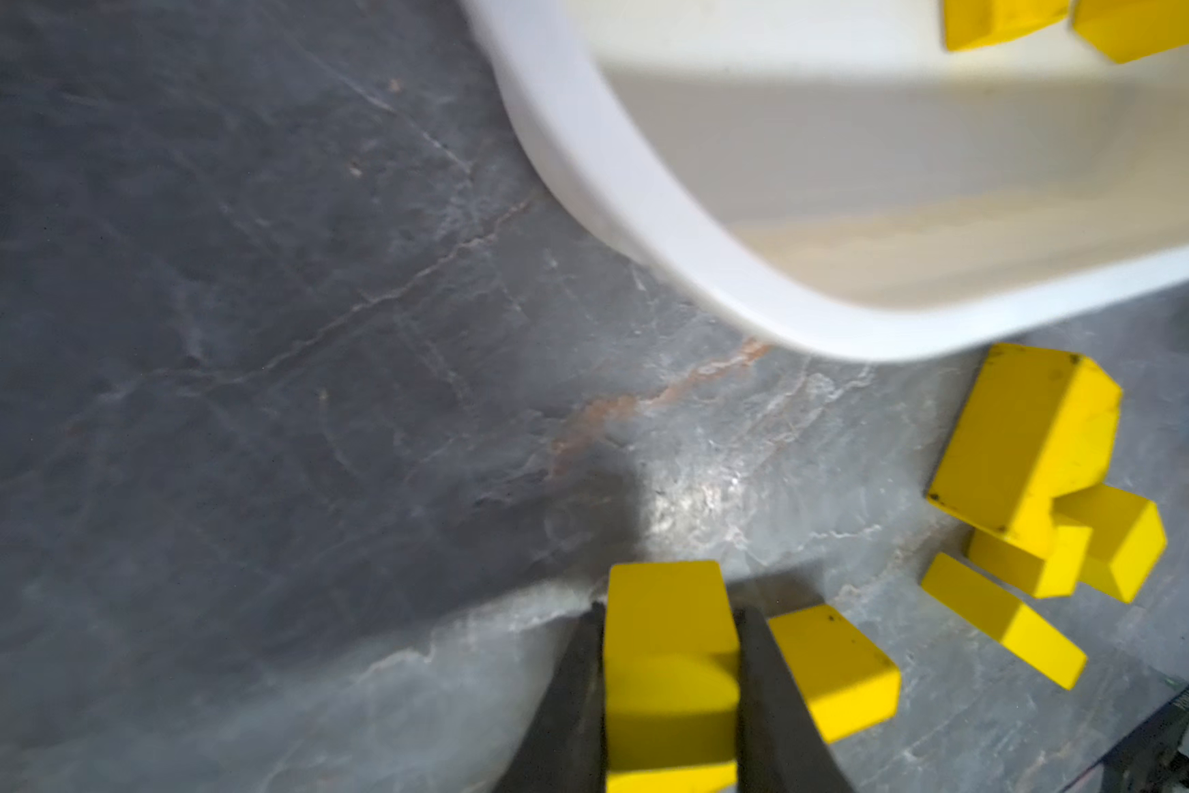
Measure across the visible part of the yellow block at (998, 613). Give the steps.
Actual span ≈ 6.7 cm
Opposite edges: (930, 566), (1081, 671)
Span in the image = √((1081 − 930)² + (671 − 566)²) = 184 px
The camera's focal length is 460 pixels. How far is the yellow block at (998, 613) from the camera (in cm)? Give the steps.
Distance from the camera = focal length × actual span / span in the image = 460 × 6.7 / 184 = 16.8 cm
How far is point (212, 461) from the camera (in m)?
0.08
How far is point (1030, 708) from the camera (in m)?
0.23
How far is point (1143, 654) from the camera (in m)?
0.27
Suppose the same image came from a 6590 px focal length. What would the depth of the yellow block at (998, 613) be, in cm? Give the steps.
Distance from the camera = focal length × actual span / span in the image = 6590 × 6.7 / 184 = 240.0 cm
